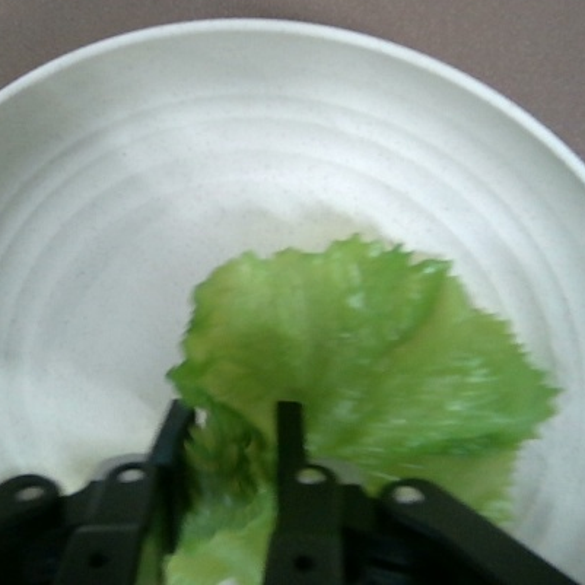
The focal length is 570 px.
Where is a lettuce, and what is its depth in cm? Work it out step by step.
Pixel: (416, 384)
Edge pixels: (204, 410), (553, 410)
Apparent size = 553 - 204 = 349 px
Real size ≈ 9.0 cm
Distance = focal length · real size / apparent size = 570 · 9.0 / 349 = 14.7 cm
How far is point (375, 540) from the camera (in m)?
0.107
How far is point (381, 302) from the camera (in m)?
0.145
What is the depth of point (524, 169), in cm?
13.2
